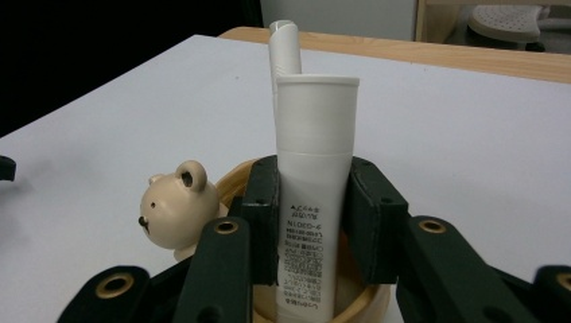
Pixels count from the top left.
A straight line from the spot at <222, 54> to the bear-faced wooden cup at <201, 209> would be 0.408 meters long.
Looking through the camera, the spot at <415, 65> is about 0.312 meters away.
As far as I can tell, the spot at <538, 32> is 1.336 meters from the camera.
The range from the camera to the bear-faced wooden cup at <201, 209> is 0.092 meters.
